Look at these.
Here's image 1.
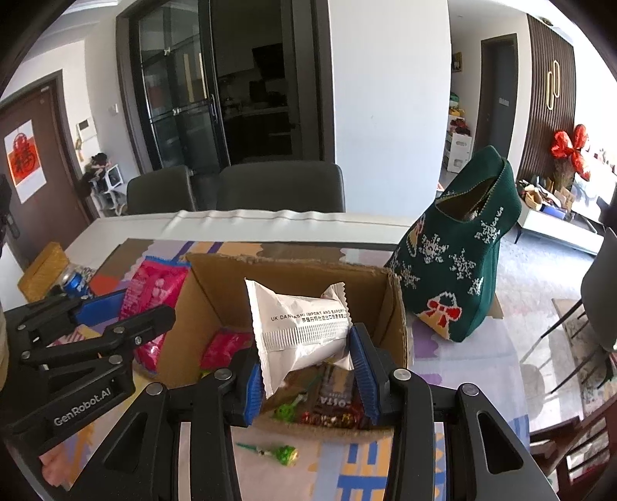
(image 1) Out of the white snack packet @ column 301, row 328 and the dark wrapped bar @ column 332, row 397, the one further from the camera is the dark wrapped bar.
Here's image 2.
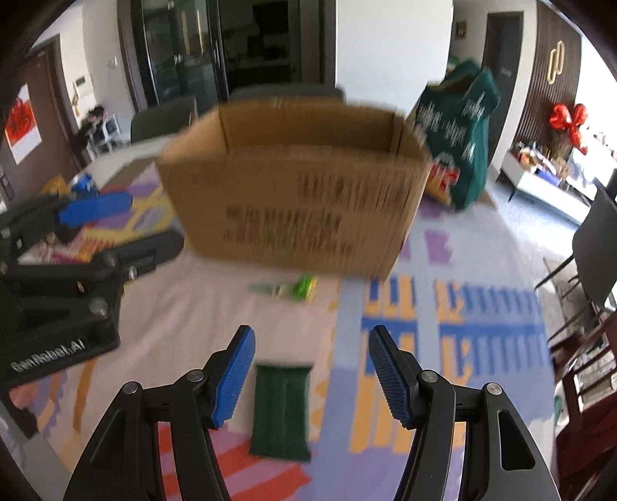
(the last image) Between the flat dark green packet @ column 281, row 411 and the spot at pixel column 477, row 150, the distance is 16.4 inches.
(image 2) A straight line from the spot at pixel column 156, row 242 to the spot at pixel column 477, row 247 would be 15.0 inches long.
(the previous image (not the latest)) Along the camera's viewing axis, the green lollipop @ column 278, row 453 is 8.0 inches out.
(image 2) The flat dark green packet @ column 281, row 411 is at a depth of 6.8 inches.
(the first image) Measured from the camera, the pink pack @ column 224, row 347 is 11.1 inches away.
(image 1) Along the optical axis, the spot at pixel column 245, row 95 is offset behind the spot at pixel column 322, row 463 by 91.4 inches.
